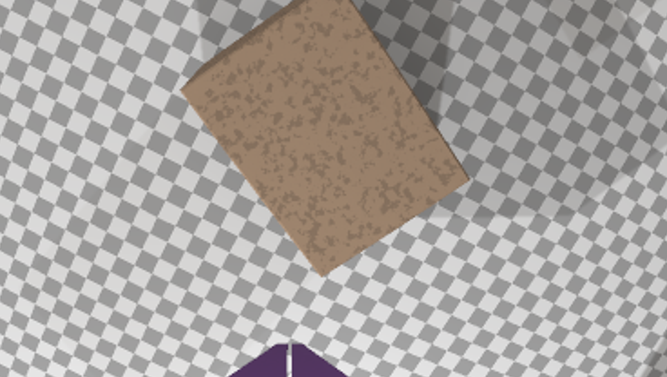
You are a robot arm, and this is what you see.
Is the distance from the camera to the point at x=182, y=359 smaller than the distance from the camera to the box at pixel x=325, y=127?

nope

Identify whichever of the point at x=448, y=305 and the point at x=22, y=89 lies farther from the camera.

Of the point at x=448, y=305 and the point at x=22, y=89, the camera is farther from the point at x=448, y=305.

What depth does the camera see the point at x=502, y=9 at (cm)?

The point at x=502, y=9 appears at a camera distance of 28.4 cm.

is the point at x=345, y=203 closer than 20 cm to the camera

nope

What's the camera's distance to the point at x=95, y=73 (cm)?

Relative to the camera, the point at x=95, y=73 sits at a depth of 28.2 cm.

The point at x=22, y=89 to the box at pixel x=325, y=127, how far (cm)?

The distance from the point at x=22, y=89 to the box at pixel x=325, y=127 is 14.6 cm.

